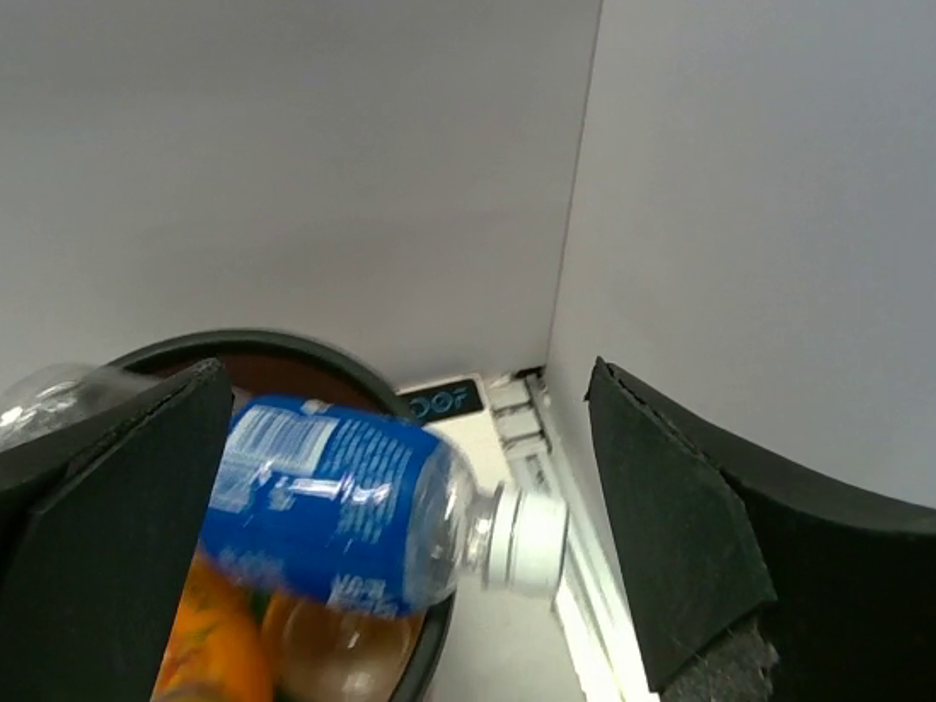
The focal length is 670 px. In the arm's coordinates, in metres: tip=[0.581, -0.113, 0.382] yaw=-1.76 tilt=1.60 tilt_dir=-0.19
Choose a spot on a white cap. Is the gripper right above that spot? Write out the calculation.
White cap: at (525, 561)
Where the gripper would land: (427, 507)
Gap right in the picture ≈ 0.030 m
Gap up in the picture ≈ -0.012 m
Picture right, in the arm's axes = (cos(yaw), sin(yaw)) = (cos(-1.76), sin(-1.76)) = (-0.188, -0.982)
Picture up, in the arm's axes = (-sin(yaw), cos(yaw)) = (0.982, -0.188)
Move = gap right × picture right + gap up × picture up = 0.030 × (-0.188, -0.982) + (-0.012) × (0.982, -0.188) = (-0.017, -0.027) m
Goal = tip + move = (0.581, -0.113) + (-0.017, -0.027) = (0.564, -0.140) m
Length of the move = √((-0.017)² + (-0.027)²) = 0.032 m
Lined up (within 0.02 m)? 0.032 ≥ 0.02, so no
